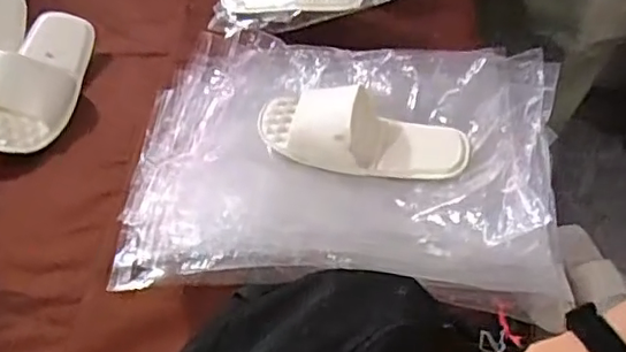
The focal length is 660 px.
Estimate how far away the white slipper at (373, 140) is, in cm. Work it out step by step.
Edge pixels: (257, 122), (467, 139)
Physical size parallel to the image plane ≈ 23.1 cm
Apparent size = √((467 − 257)² + (139 − 122)²) = 211 px
Depth = focal length × physical size / apparent size = 660 × 23.1 / 211 = 72.3 cm
